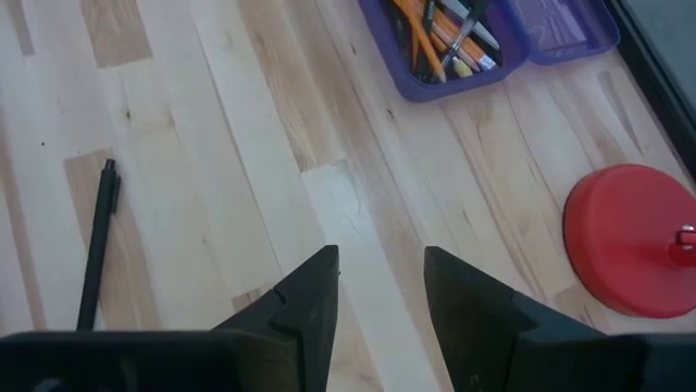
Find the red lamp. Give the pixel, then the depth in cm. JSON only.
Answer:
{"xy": [629, 240], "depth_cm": 32.2}

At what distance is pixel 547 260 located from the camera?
0.331m

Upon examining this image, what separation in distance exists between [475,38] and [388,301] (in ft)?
0.888

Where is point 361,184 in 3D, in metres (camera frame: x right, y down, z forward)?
(0.012, -0.013, 0.319)

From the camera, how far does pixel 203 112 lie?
31.1 centimetres

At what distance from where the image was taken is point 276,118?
0.321 m

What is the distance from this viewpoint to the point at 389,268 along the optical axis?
305 millimetres

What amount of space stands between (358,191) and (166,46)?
21.9 centimetres

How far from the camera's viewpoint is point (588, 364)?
0.044 m

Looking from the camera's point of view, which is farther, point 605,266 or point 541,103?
point 541,103

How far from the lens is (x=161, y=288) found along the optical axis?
27.2cm

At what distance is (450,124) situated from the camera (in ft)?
1.145

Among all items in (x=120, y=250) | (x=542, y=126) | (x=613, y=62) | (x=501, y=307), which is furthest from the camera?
(x=613, y=62)

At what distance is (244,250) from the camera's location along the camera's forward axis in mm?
289

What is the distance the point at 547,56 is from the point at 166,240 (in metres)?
0.400

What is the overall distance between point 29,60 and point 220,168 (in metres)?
0.184

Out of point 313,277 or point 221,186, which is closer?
point 313,277

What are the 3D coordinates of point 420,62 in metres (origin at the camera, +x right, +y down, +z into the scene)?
(0.071, -0.133, 0.345)
